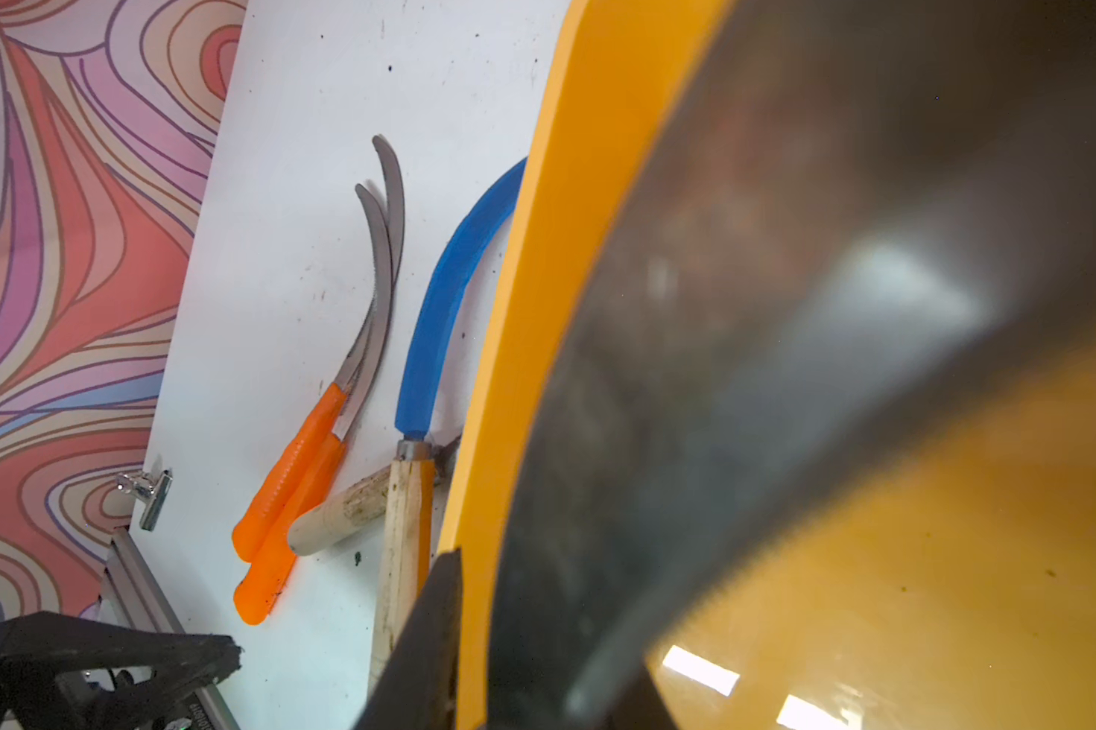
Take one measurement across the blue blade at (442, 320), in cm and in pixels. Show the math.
Physical size ~ 13.2 cm
Edge pixels: (400, 430), (496, 181)
Size in the image = sqrt((496 - 400)**2 + (430 - 181)**2) = 267 px
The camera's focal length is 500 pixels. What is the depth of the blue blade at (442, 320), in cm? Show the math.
Distance from the camera = focal length * physical size / size in the image = 500 * 13.2 / 267 = 24.7 cm
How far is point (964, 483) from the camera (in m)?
0.139
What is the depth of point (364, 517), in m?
0.281
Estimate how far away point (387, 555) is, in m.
0.234
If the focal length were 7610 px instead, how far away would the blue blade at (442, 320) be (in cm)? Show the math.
Distance from the camera = focal length * physical size / size in the image = 7610 * 13.2 / 267 = 376.2 cm
